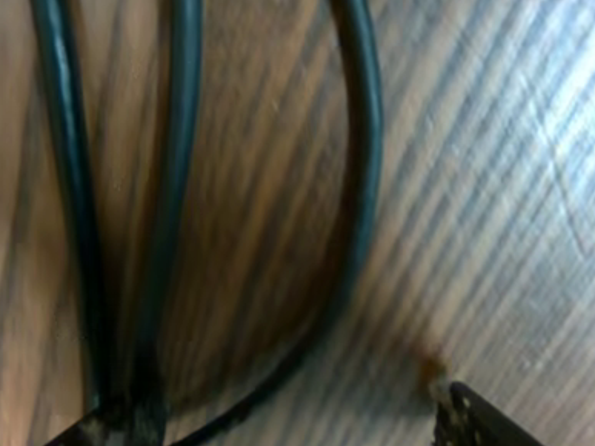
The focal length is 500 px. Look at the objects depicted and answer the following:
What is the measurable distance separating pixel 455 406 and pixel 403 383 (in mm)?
14

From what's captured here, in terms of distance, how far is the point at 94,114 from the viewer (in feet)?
0.24

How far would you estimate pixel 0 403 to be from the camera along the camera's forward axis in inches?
3.90

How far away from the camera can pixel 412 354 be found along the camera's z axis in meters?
0.09

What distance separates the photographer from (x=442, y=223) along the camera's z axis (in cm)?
8.1

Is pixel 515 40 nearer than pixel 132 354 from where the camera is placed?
Yes

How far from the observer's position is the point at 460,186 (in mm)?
78

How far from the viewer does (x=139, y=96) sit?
72mm

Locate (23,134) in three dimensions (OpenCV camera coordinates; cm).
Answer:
(-4.1, -1.3, 7.5)

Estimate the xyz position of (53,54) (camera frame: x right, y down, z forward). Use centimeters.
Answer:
(-3.3, -2.3, 6.9)

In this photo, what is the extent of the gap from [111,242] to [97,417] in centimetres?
2.7

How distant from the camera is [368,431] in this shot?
102mm

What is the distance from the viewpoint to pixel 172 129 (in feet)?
0.24

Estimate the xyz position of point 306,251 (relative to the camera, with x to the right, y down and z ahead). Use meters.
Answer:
(0.002, 0.005, 0.083)

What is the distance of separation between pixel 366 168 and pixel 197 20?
3.2 cm

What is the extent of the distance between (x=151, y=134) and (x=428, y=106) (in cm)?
4.1

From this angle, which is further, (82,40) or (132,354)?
(132,354)

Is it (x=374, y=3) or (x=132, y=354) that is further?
(x=132, y=354)

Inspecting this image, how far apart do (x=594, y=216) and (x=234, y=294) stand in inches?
2.41

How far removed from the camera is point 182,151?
7.5 cm

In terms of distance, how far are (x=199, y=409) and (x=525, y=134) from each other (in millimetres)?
78
